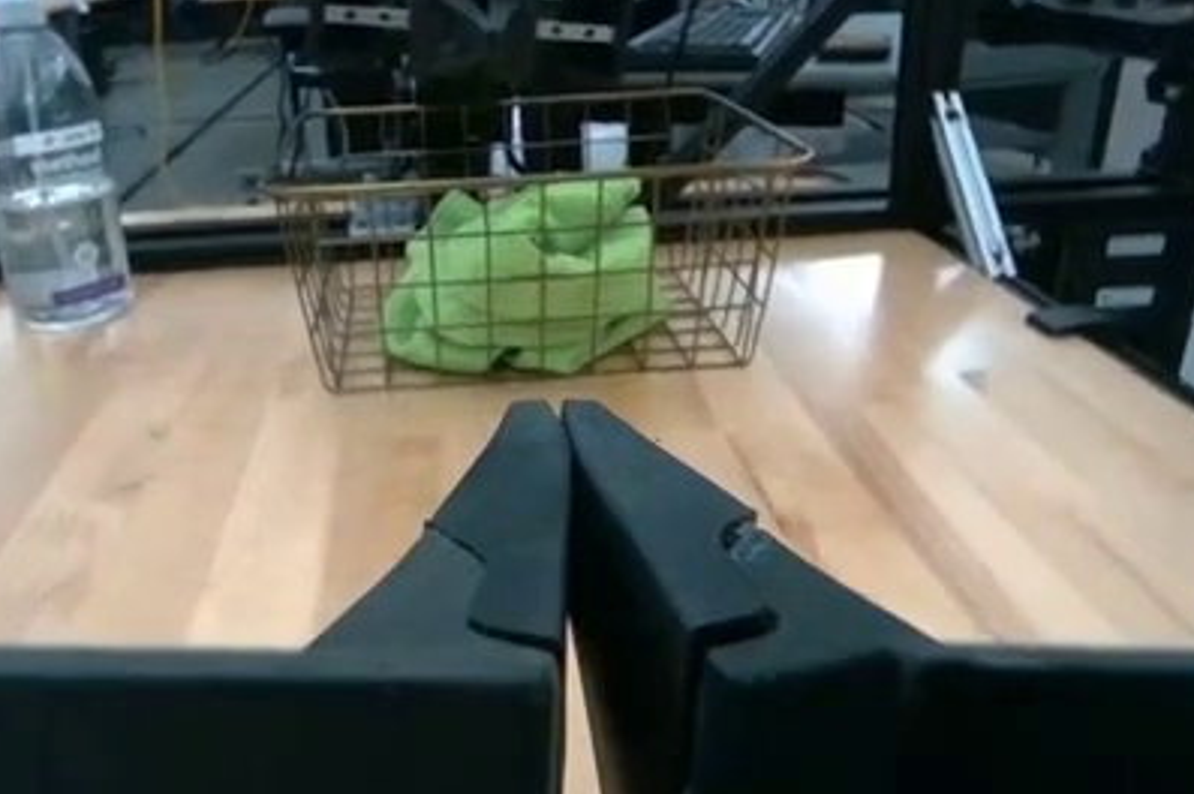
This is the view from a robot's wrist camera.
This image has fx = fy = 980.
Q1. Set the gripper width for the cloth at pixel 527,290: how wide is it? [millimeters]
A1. Best guess: 100 millimeters.

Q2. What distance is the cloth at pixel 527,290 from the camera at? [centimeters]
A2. 53.0 centimeters, roughly.

